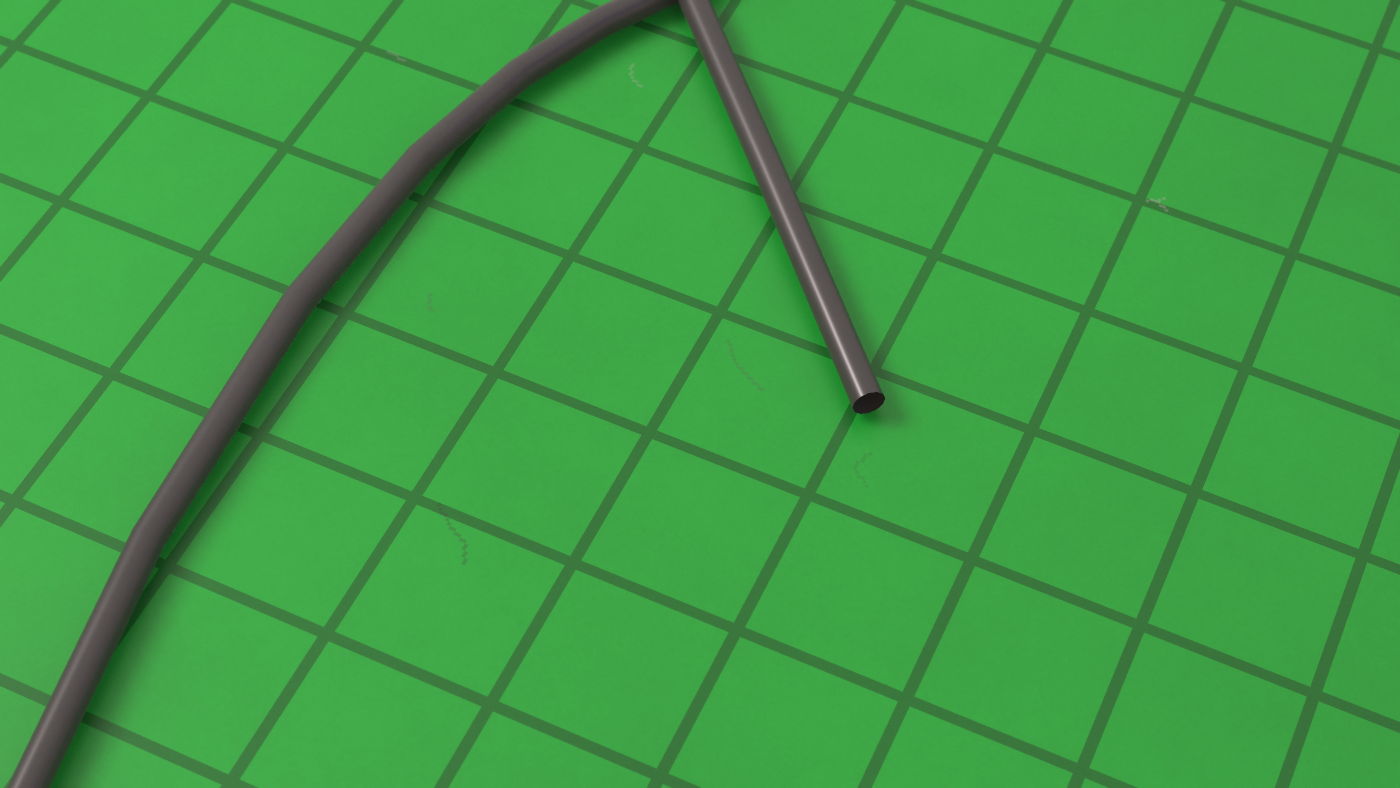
Estimate, in the real 3D scene, the distance from point 508,6 to point 1347,131. Answer in inches.
5.8 in
camera to point 278,318 distance pls
Answer in inches.
15.2 in
I'd like the distance from the camera to point 93,266. Answer in inches.
15.7 in
Please tell me the depth of point 1347,131 as seen from the camera. Answer in inches.
16.9 in
From the camera, how far is point 705,4, in inches?
17.0 in
how far is it point 179,723 to point 278,318
Answer in inches.
2.7 in
